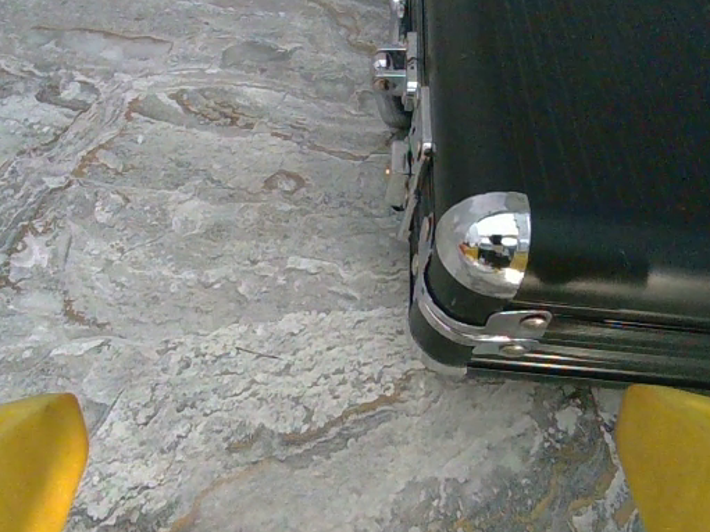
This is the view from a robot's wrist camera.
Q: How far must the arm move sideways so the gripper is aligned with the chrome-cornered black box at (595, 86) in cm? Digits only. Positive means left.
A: -5.9
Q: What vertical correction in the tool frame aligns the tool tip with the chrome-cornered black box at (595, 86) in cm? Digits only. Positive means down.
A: -4.4
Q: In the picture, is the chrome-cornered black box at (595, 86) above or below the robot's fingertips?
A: above
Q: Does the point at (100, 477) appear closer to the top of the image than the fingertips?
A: no
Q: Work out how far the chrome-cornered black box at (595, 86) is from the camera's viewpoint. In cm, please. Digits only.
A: 13.0
